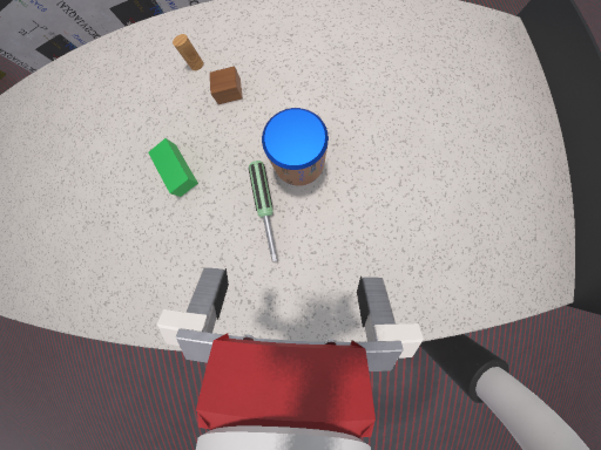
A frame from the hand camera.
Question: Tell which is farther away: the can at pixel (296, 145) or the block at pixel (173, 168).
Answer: the block

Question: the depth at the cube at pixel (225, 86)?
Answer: 37.6 centimetres

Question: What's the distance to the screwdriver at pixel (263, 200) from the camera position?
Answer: 38.6 centimetres

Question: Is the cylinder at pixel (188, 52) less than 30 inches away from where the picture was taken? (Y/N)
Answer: Y

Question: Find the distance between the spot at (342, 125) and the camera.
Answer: 40.8 centimetres

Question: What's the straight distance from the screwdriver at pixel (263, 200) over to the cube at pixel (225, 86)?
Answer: 18.2 centimetres

